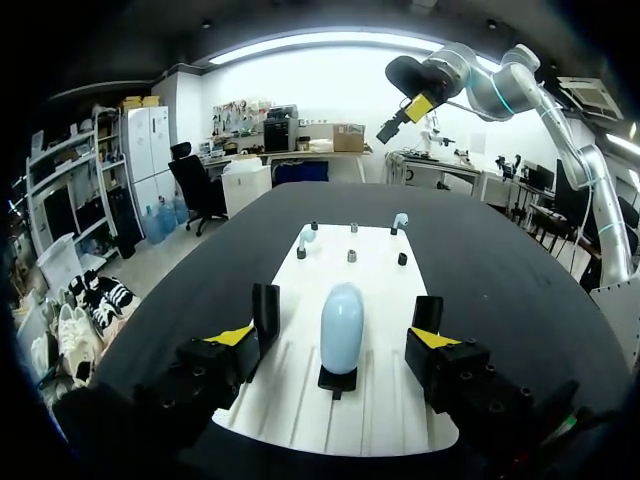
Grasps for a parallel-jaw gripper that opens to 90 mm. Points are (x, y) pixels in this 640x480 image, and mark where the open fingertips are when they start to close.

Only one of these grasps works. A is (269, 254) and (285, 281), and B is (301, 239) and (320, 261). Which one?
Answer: B

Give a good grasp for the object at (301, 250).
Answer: [[279, 258], [328, 241]]

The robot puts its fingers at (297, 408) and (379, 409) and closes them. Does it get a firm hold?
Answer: No

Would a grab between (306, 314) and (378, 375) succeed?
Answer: Yes

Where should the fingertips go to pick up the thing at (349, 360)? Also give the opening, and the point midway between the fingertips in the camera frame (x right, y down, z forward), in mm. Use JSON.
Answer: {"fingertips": [[303, 343], [379, 345]], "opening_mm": 46, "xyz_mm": [4, 56, 118]}

